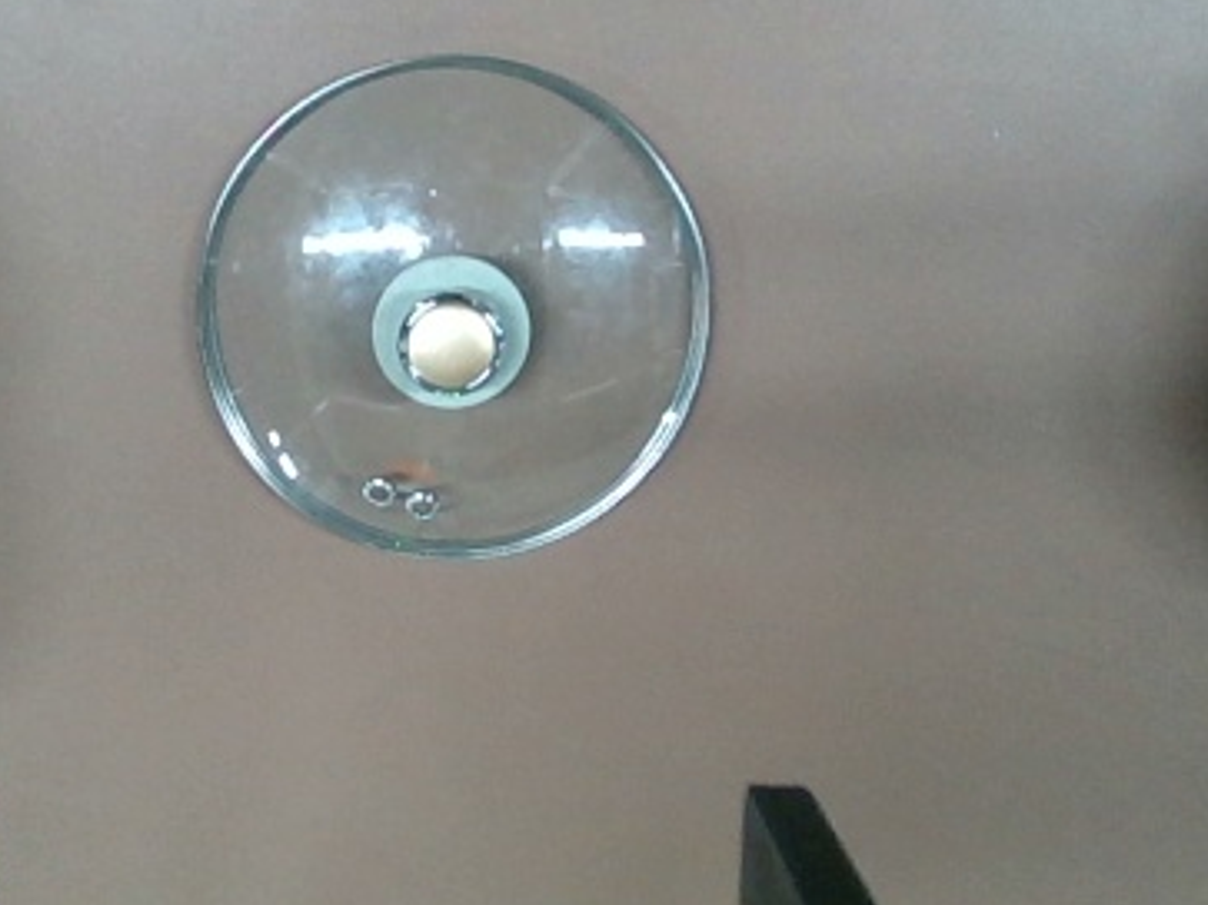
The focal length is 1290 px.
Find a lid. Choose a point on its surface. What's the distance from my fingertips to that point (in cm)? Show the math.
Where the fingertips would meet: pixel (365, 854), depth ≈ 16.4 cm
Lid: pixel (454, 277), depth ≈ 56.7 cm
Forward = object depth − fingertip depth = 56.7 − 16.4 = 40.3 cm
Right of the fingertips ≈ 1.4 cm
Down from the fingertips ≈ -10.1 cm
Distance = √(forward² + right² + down²) = √(40.3² + 1.4² + (-10.1)²) = 41.6 cm
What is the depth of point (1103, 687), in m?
0.653
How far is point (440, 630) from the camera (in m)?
0.649
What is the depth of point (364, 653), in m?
0.652
